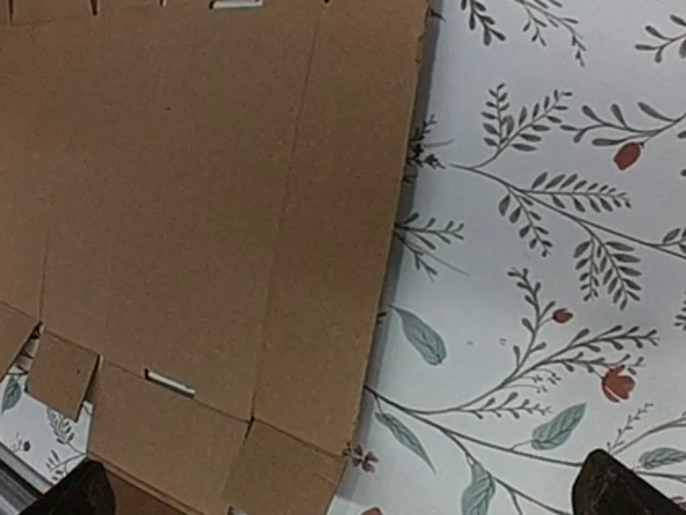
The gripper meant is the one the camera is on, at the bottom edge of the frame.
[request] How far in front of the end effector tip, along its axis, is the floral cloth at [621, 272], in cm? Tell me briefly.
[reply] Around 8.5 centimetres to go.
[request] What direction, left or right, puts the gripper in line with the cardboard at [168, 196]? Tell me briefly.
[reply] My answer: left.
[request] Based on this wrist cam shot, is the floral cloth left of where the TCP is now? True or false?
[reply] False.
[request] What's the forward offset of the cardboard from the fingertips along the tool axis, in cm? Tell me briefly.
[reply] Looks like 16.3 centimetres.
